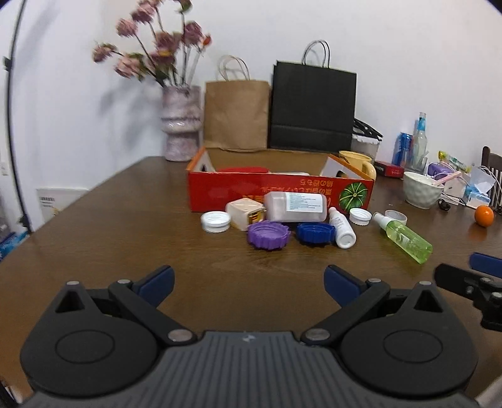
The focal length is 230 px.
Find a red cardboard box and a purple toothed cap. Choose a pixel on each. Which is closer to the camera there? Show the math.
Red cardboard box: pixel (211, 189), depth ≈ 37.4 cm
Purple toothed cap: pixel (269, 235), depth ≈ 29.4 cm
Comparison: 29.4 < 37.4
Closer: purple toothed cap
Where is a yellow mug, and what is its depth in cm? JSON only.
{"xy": [361, 162], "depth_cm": 55.3}
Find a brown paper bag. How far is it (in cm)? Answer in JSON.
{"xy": [236, 109], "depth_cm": 68.1}
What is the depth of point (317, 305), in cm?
21.5
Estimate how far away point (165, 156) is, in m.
0.72
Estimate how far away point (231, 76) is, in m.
0.69
